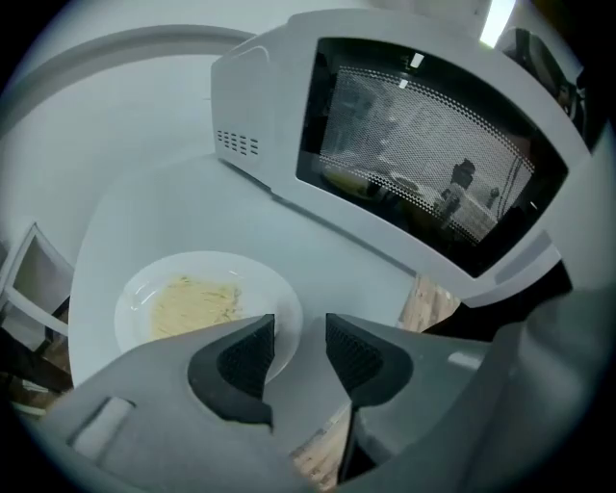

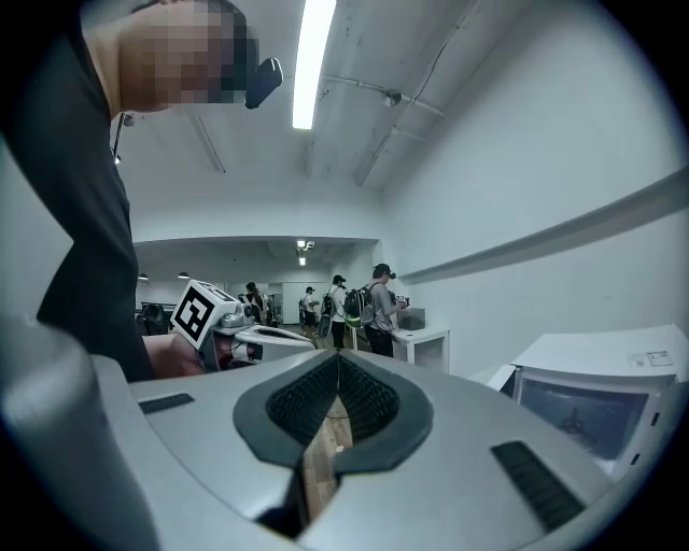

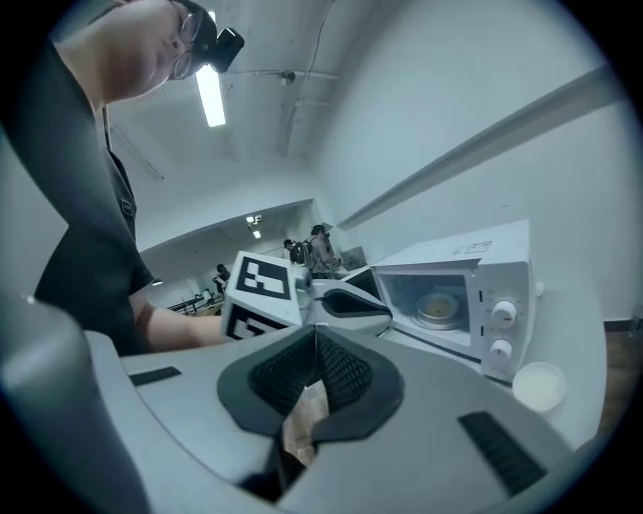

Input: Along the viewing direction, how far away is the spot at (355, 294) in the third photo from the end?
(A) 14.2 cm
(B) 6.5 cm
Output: (A) 14.2 cm
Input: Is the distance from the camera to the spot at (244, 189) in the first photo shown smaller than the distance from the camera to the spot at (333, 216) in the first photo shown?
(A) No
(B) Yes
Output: (A) No
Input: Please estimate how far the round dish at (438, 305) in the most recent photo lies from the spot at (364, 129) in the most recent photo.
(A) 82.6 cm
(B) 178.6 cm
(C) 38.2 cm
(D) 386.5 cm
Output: (B) 178.6 cm
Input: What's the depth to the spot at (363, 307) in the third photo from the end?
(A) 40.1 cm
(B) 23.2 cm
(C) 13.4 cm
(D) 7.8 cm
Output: (C) 13.4 cm
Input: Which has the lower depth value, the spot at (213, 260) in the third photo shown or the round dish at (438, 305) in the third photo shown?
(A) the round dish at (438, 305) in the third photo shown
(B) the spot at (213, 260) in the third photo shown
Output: (A) the round dish at (438, 305) in the third photo shown
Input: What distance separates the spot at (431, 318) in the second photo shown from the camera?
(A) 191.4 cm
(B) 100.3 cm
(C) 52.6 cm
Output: (A) 191.4 cm
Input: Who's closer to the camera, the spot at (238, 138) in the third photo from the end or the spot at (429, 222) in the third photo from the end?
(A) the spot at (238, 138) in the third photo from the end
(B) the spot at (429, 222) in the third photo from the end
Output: (B) the spot at (429, 222) in the third photo from the end
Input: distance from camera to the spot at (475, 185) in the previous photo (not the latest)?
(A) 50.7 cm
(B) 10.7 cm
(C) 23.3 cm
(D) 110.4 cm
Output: (D) 110.4 cm
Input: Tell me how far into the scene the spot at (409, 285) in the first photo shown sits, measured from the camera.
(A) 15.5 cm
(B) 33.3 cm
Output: (A) 15.5 cm
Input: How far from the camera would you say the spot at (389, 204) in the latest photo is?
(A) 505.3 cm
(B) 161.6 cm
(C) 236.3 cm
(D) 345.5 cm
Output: (B) 161.6 cm
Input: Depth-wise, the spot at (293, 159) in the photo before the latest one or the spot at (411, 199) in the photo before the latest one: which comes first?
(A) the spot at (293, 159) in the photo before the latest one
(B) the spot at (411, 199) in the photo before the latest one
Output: (B) the spot at (411, 199) in the photo before the latest one
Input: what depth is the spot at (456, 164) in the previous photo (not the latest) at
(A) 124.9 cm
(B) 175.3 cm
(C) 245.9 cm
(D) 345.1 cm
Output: (A) 124.9 cm
